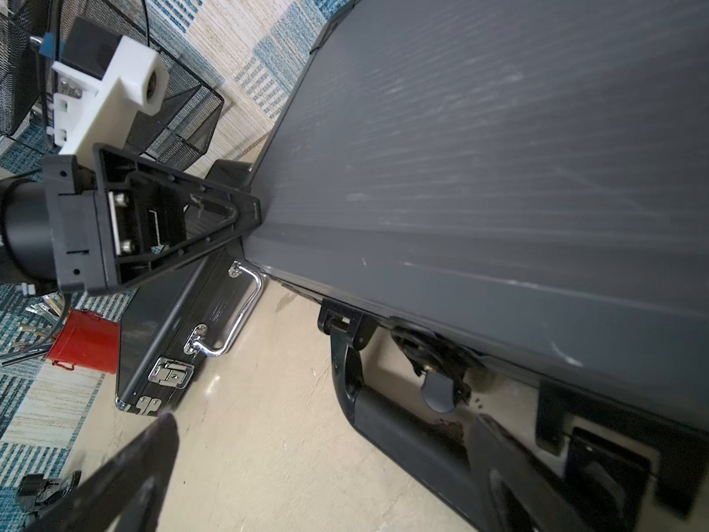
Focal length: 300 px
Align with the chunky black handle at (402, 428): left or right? right
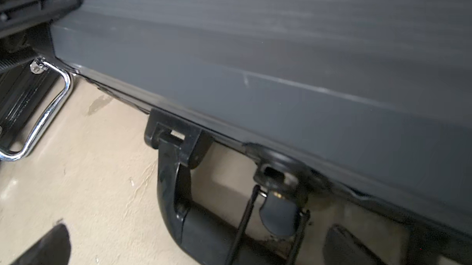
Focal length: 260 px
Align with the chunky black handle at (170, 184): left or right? left
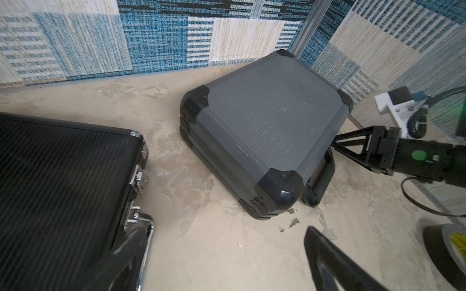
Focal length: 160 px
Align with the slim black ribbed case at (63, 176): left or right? left
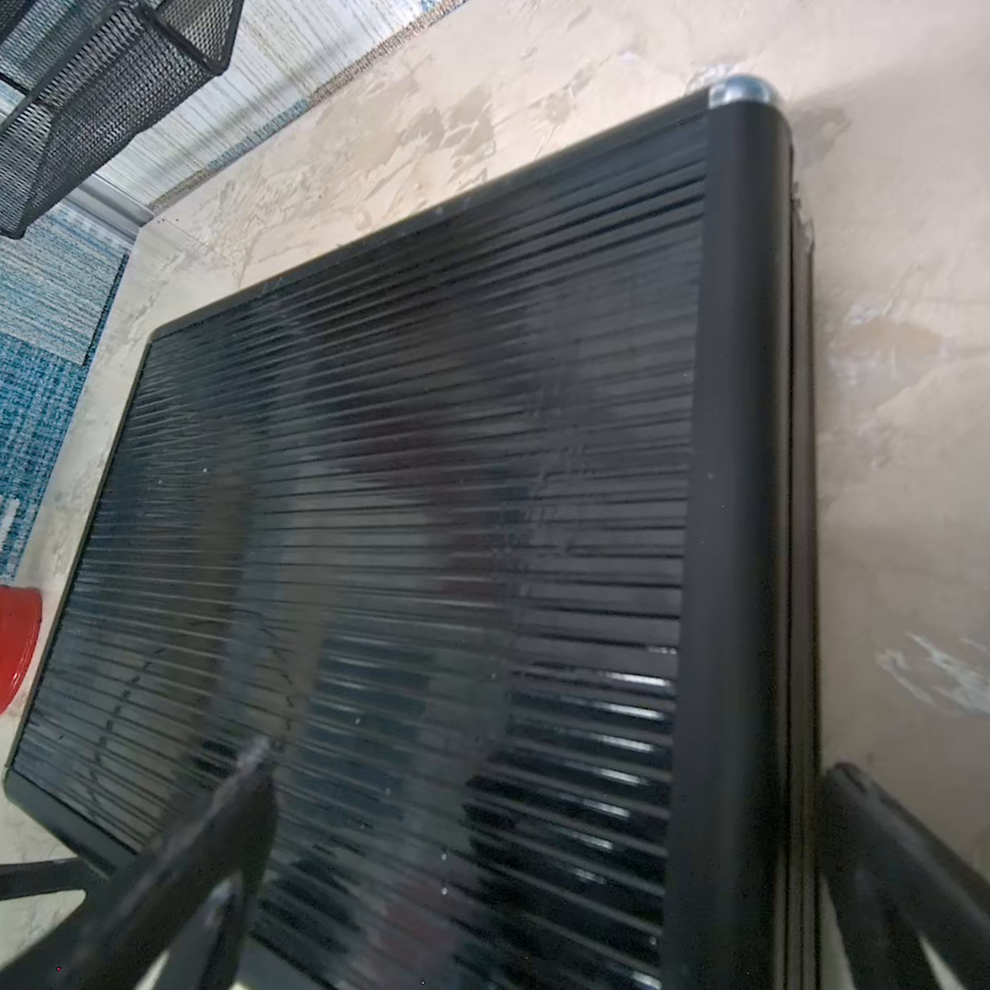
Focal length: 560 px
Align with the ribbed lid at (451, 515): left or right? left
